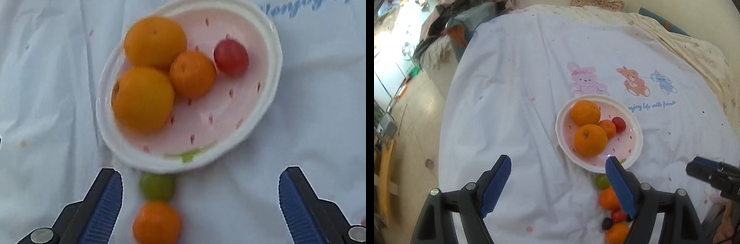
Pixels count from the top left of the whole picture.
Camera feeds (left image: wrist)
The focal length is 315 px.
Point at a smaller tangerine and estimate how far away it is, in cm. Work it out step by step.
Location: (192, 73)
Edge pixels: (184, 52), (202, 97)
Span in the image = √((202 - 184)² + (97 - 52)²) = 48 px
Physical span ≈ 4.6 cm
Depth = focal length · physical span / span in the image = 315 · 4.6 / 48 = 30.2 cm
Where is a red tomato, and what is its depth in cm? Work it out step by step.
Location: (231, 57)
Edge pixels: (214, 50), (248, 67)
Span in the image = √((248 - 214)² + (67 - 50)²) = 38 px
Physical span ≈ 3.6 cm
Depth = focal length · physical span / span in the image = 315 · 3.6 / 38 = 29.8 cm
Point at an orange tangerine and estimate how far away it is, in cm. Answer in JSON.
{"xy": [157, 225], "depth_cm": 23.3}
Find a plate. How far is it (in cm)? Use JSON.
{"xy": [266, 81], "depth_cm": 26.6}
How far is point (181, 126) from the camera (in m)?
0.30
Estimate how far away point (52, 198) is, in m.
0.30
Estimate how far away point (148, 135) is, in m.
0.31
